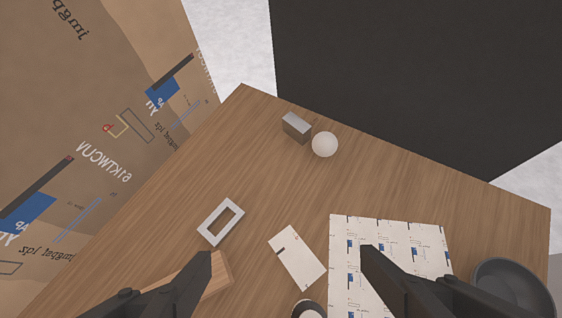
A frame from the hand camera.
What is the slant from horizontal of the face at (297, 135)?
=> Around 90 degrees
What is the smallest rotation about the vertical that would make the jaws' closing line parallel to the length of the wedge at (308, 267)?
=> Around 56 degrees
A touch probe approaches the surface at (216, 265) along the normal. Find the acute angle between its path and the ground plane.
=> Around 90 degrees
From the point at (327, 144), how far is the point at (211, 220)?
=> Around 28 cm
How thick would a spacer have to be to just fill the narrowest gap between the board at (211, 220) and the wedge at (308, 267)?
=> Around 7 cm
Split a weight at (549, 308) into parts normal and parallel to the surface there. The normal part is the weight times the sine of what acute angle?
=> Around 11 degrees
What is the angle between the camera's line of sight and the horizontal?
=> Around 60 degrees
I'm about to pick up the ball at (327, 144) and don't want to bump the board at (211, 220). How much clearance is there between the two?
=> Around 19 cm
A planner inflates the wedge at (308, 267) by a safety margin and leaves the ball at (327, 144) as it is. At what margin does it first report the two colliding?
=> Around 16 cm
